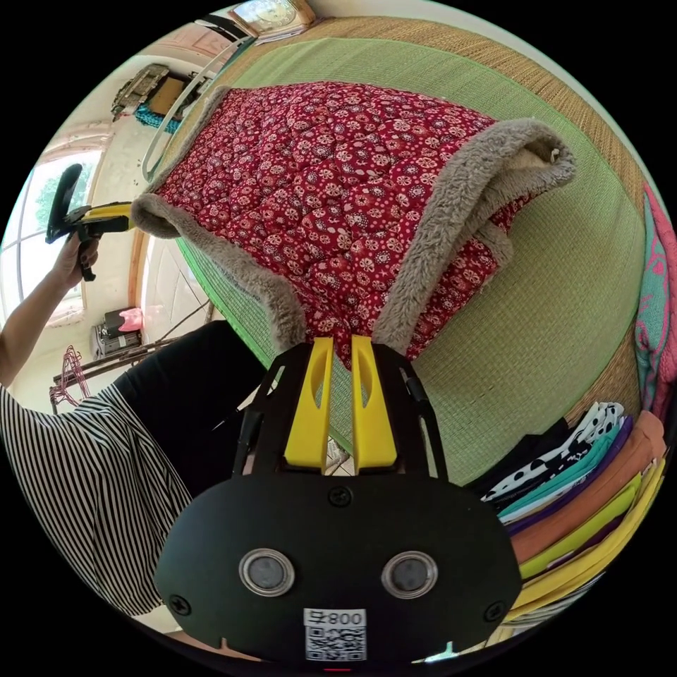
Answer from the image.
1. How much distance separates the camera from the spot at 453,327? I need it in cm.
About 17.7 centimeters
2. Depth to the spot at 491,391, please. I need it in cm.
About 17.5 centimeters
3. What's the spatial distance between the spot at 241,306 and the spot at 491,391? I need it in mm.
About 357 millimeters
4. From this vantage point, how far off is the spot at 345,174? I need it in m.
About 0.136 meters
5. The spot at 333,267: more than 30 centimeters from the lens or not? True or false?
False
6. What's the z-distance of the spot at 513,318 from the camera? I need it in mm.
About 150 millimeters
